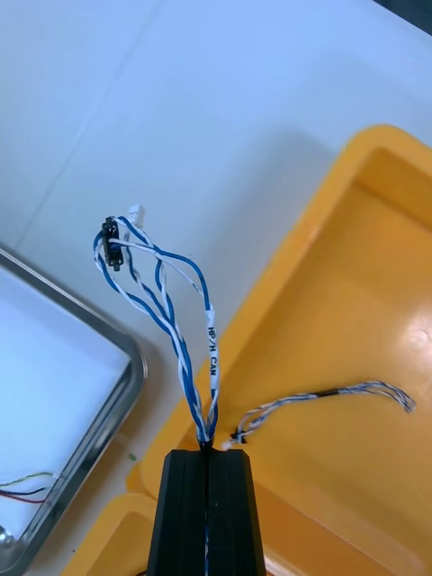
Query: Pixel (53,422) closer than 70cm to the lens? Return JSON.
Result: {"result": true}
Query: How far is pixel (272,314) from where the picture was taken in cm? No need to be exact. Return JSON.
Result: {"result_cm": 31}
Query: Is the camera more than 14cm away from pixel (362,162)? Return JSON.
Result: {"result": true}
Query: does the camera sit more than 50cm from pixel (348,561)
Return JSON.
Result: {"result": false}
